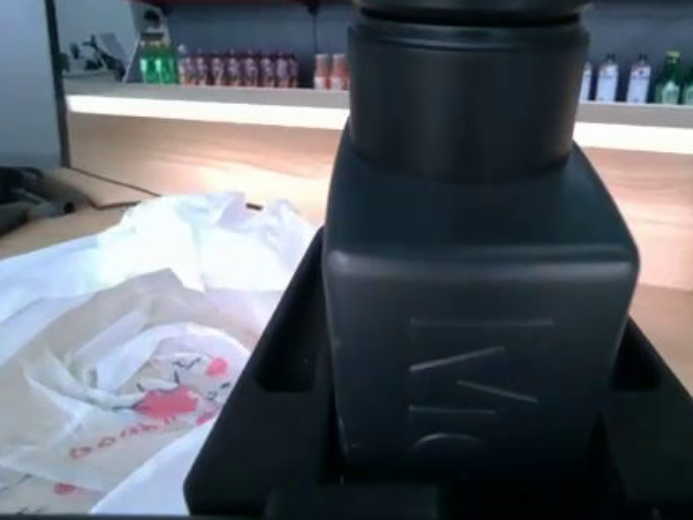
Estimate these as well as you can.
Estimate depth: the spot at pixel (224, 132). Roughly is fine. That's 64 cm.
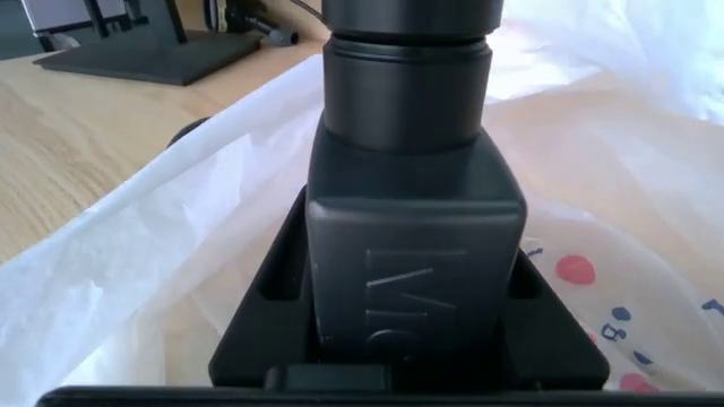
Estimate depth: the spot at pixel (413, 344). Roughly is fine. That's 7 cm.
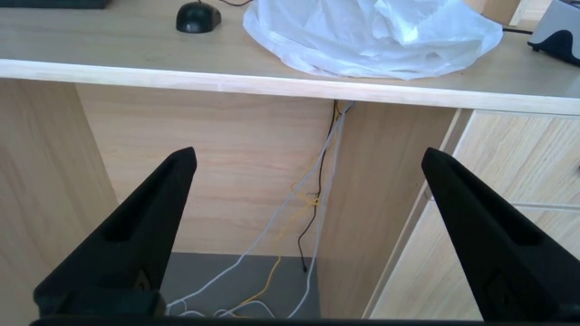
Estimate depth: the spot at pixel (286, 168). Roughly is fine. That's 95 cm.
